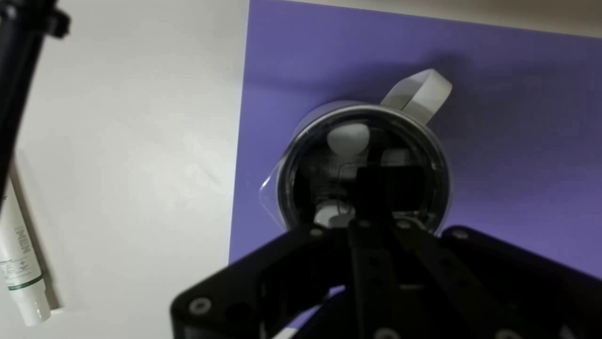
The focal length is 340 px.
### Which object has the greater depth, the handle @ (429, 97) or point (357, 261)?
The handle @ (429, 97) is farther.

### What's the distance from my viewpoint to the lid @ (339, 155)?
It's about 178mm away.

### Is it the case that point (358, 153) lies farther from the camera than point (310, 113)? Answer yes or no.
No.

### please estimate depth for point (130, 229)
Around 285mm.

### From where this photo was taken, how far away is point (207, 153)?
Its depth is about 270mm.

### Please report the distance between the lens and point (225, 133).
Looks like 266mm.

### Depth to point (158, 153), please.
Roughly 270mm.

